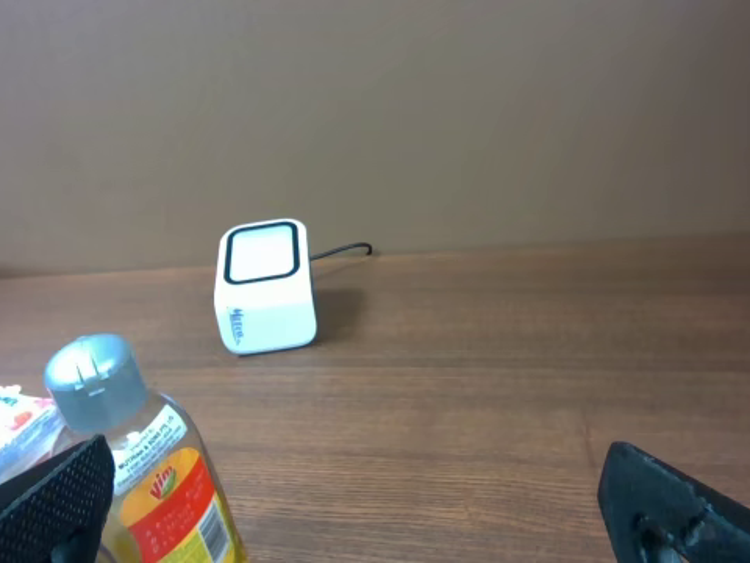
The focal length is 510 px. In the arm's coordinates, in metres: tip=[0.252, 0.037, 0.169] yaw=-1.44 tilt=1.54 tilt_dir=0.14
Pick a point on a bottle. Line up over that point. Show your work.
Bottle: at (167, 516)
Spot straight below the gripper: below the image
Offset right in the image: about -0.087 m
Offset up in the image: about 0.067 m
Image right, in the arm's axes = (cos(yaw), sin(yaw)) = (cos(-1.44), sin(-1.44)) = (0.130, -0.991)
Image up, in the arm's axes = (-sin(yaw), cos(yaw)) = (0.991, 0.130)
Move = offset right * image right + offset up * image up = -0.087 * (0.130, -0.991) + 0.067 * (0.991, 0.130) = (0.055, 0.095) m
Goal = tip + move = (0.252, 0.037) + (0.055, 0.095) = (0.307, 0.132) m
Length of the move = sqrt(0.055^2 + 0.095^2) = 0.110 m
Lined up to begin with (within 0.02 m)? 0.110 >= 0.02, so no
